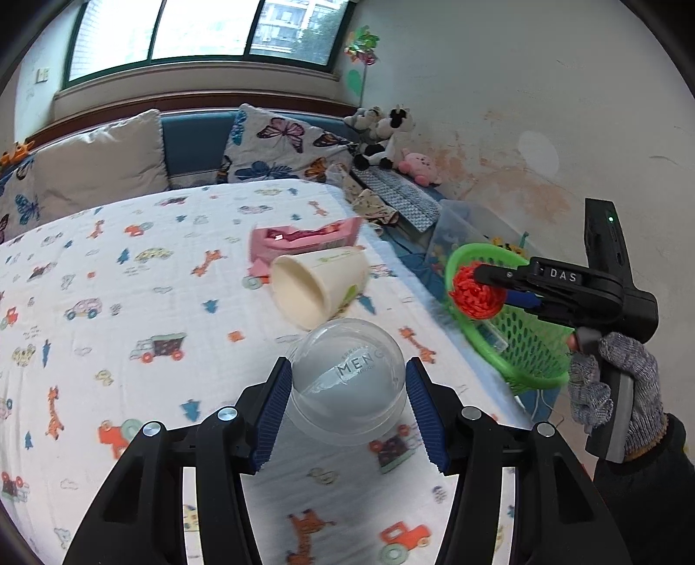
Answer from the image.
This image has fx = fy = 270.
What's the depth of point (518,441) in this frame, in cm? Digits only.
6.3
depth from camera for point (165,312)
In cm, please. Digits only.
21.6
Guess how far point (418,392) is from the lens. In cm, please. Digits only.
10.1
